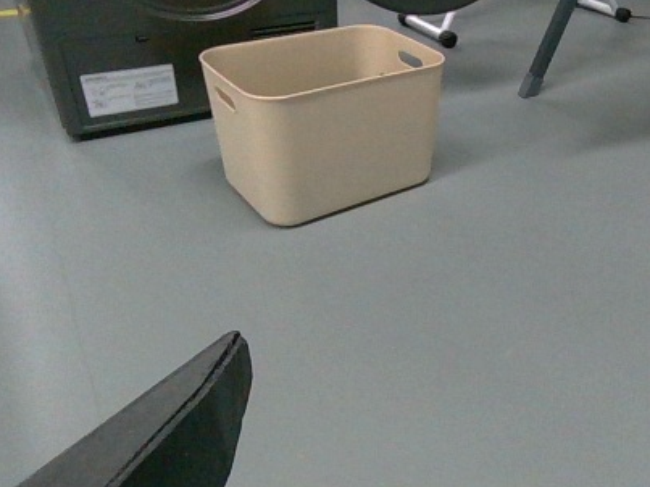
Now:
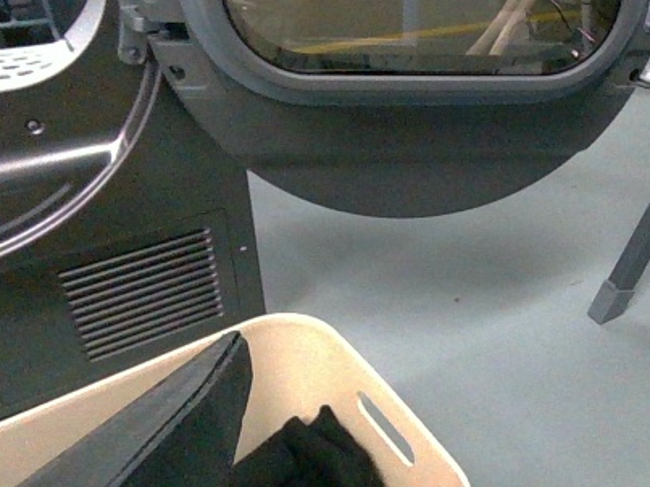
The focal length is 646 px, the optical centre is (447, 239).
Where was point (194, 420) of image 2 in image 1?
on the gripper
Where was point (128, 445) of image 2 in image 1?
on the gripper
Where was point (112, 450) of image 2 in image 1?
on the gripper
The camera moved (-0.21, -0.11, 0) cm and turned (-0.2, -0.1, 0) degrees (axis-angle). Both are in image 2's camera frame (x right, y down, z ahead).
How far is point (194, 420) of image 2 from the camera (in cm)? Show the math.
In image 1: it moves with the camera, so can't triangulate
Estimated depth ≈ 8.0 cm
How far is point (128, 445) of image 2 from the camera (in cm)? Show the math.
In image 1: it moves with the camera, so can't triangulate
Estimated depth ≈ 7.2 cm
